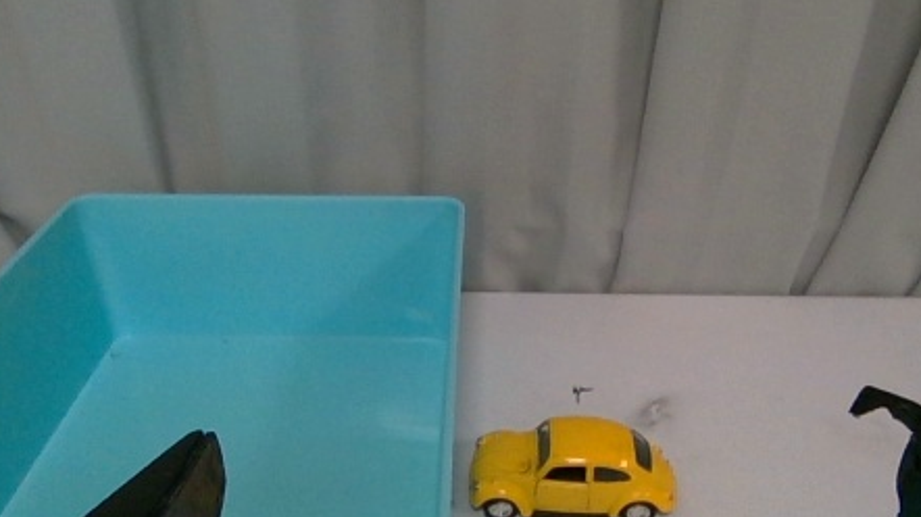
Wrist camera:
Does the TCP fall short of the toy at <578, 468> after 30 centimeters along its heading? Nope.
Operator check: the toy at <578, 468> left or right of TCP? The toy at <578, 468> is positioned to the gripper's right.
